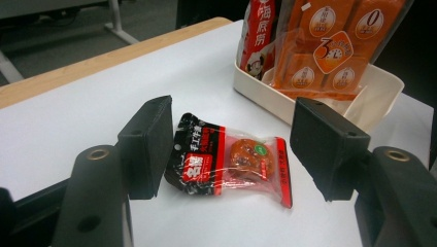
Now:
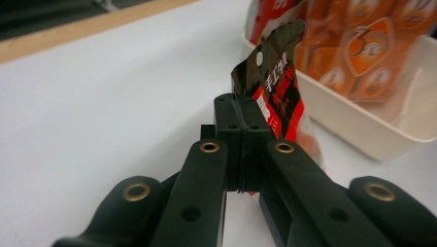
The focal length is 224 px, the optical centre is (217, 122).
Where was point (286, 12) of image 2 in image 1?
[264, 47]
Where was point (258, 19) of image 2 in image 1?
[244, 52]
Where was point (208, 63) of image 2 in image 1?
[210, 83]
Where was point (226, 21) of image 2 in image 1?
[224, 49]
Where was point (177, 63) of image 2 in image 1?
[186, 83]
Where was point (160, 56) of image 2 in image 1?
[173, 77]
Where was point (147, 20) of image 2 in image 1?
[163, 50]
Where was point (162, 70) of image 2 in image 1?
[175, 88]
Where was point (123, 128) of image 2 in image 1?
hidden
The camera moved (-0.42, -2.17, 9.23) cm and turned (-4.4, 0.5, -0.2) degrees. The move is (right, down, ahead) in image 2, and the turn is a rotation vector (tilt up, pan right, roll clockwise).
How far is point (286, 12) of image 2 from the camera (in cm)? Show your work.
Match in image 1: (264, 47)
Lens distortion: small
With the camera's turn undone = (264, 47) rotated by (4.4, -0.5, 0.2) degrees = (264, 28)
Parallax in x = 264 - 286 = -22 px
Pixels from centre = 264 - 217 = 47 px
Depth = (focal length * move right - pixels from centre * move ahead) / parallax = (224 * (-0.42) - 47 * 9.23) / (-22) = (-94.08 - 433.81) / (-22) = -527.89 / (-22) = 24.0 cm
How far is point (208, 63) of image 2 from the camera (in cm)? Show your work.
Match in image 1: (210, 83)
Lens distortion: small
With the camera's turn undone = (210, 83) rotated by (4.4, -0.5, 0.2) degrees = (208, 65)
Parallax in y = 65 - 63 = 2 px, too small to triangulate
Depth by eye: about 31.0 cm
